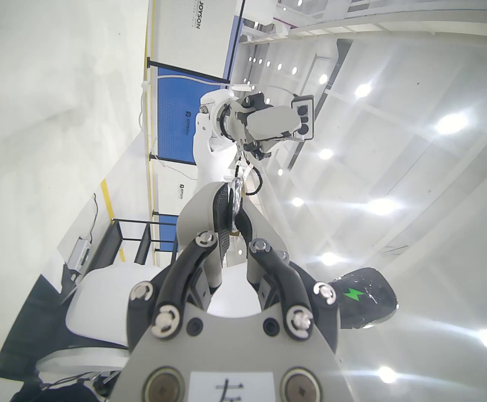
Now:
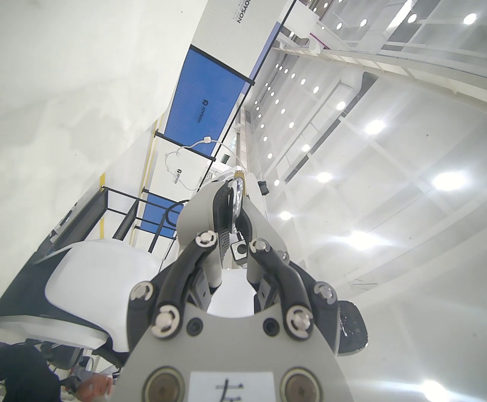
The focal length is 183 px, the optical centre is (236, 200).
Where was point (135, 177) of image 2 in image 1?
[142, 203]
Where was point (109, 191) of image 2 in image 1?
[120, 222]
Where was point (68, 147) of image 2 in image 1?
[38, 181]
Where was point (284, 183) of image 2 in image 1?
[288, 170]
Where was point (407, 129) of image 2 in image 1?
[396, 83]
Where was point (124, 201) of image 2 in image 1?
[137, 228]
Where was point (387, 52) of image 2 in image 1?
[354, 13]
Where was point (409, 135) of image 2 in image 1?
[400, 88]
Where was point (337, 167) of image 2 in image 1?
[336, 140]
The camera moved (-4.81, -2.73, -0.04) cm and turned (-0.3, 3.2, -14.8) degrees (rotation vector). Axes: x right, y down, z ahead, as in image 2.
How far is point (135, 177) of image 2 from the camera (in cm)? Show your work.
Match in image 1: (142, 203)
Lens distortion: small
Without the rotation = (142, 203) rotated by (0.3, -3.2, 14.8) degrees = (131, 176)
Parallax in x = 131 - 135 = -4 px, too small to triangulate
Estimated depth ≈ 304.7 cm
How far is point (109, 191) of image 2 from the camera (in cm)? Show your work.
Match in image 1: (120, 222)
Lens distortion: small
Without the rotation = (120, 222) rotated by (0.3, -3.2, 14.8) degrees = (103, 189)
Parallax in x = 103 - 109 = -6 px, too small to triangulate
Estimated depth ≈ 205.5 cm
